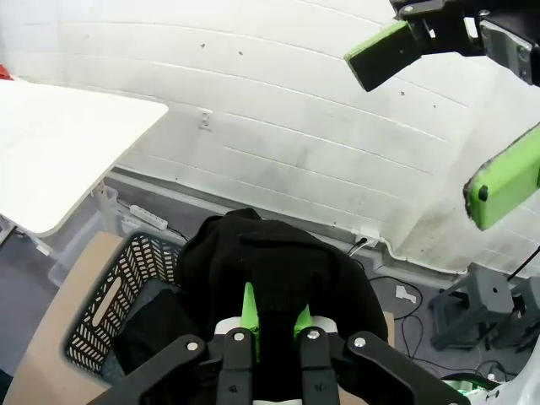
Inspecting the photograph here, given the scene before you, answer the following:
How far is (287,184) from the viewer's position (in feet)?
5.364

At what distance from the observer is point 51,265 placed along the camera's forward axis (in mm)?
1345

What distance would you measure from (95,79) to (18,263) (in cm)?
114.6

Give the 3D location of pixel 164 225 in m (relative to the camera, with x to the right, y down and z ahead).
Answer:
(-0.588, 0.119, 1.646)

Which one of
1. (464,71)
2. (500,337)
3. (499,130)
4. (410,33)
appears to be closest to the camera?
(410,33)

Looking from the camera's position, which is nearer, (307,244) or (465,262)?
(307,244)

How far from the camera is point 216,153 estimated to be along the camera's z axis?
161.5 centimetres

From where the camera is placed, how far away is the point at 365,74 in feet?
0.442

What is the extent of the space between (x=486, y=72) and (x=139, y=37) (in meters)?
1.601

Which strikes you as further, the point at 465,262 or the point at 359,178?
the point at 465,262

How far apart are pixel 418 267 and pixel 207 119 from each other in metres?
1.470

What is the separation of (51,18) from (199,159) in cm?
131.3

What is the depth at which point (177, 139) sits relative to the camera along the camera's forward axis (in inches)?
63.59

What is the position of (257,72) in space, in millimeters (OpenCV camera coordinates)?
(-48, -583, 1259)

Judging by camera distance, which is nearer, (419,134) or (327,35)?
(327,35)

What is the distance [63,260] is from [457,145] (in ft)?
6.589

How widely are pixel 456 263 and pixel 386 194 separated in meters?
0.698

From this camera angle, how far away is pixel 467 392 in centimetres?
48.0

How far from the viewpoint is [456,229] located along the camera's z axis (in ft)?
4.819

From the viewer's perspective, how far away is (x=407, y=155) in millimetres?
1329

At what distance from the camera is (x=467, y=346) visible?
51.97 inches

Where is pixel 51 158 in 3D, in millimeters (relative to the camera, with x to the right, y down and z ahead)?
(-584, -124, 666)

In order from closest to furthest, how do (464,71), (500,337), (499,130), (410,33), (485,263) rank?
(410,33) < (464,71) < (499,130) < (500,337) < (485,263)
